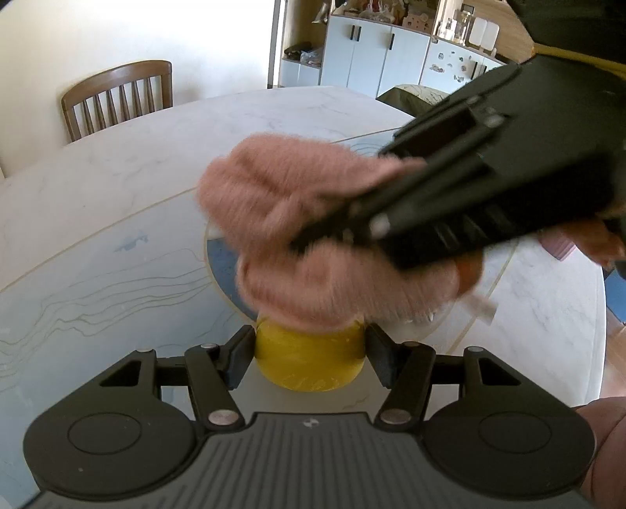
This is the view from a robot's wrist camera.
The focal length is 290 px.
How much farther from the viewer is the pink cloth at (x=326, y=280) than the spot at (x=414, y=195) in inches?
Approximately 1.2 inches
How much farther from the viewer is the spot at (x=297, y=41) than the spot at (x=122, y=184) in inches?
Approximately 81.2 inches
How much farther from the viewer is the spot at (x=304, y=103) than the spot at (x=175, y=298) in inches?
Approximately 12.7 inches
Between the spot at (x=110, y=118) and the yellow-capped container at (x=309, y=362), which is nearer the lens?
The yellow-capped container at (x=309, y=362)
